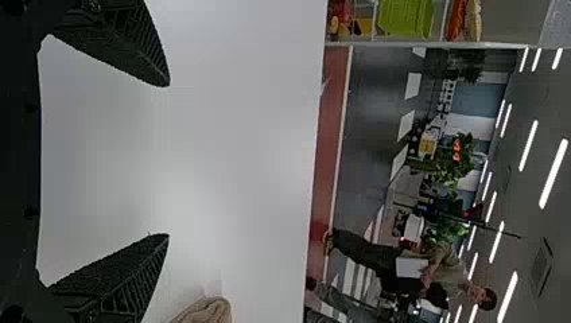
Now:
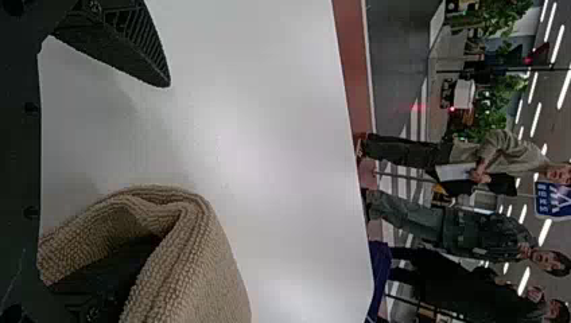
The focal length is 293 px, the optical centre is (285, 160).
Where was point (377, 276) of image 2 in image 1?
out of view
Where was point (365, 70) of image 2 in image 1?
[332, 186]
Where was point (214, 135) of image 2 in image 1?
[230, 257]
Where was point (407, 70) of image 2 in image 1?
[368, 194]
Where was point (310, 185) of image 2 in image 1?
[270, 294]
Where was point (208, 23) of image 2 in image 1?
[247, 199]
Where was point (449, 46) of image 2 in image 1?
[407, 182]
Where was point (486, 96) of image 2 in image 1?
[433, 234]
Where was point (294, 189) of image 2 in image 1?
[259, 296]
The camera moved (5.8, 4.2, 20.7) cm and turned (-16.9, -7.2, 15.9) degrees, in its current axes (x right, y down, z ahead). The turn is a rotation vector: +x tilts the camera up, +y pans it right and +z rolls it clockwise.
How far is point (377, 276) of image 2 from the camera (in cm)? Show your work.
Match in image 1: out of view, so can't triangulate
Estimated depth ≈ 209.8 cm
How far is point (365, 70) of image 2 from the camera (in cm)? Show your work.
Match in image 1: (332, 186)
Lens distortion: small
Corrected for the turn = (332, 186) rotated by (16.9, 7.2, -15.9) degrees = (365, 79)
Disparity in y = 79 - 70 = 9 px, too small to triangulate
Estimated depth ≈ 293.7 cm
